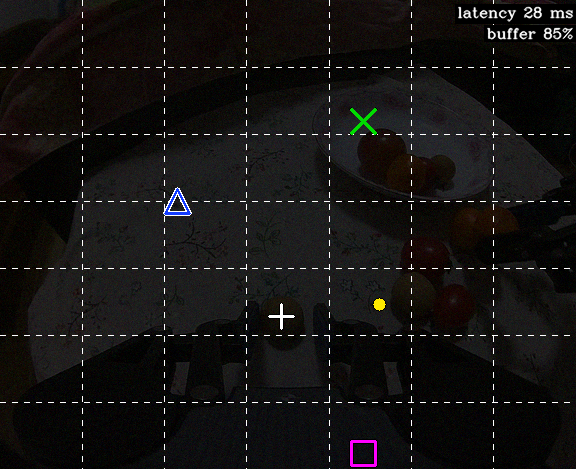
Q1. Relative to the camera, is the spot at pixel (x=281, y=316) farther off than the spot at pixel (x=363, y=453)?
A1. yes

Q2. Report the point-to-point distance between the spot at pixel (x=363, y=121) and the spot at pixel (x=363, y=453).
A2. 0.305 metres

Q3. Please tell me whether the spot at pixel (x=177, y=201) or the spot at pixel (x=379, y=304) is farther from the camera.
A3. the spot at pixel (x=177, y=201)

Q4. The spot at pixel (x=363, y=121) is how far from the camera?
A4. 0.284 metres

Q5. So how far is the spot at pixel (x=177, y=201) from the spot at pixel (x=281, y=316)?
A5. 0.154 metres

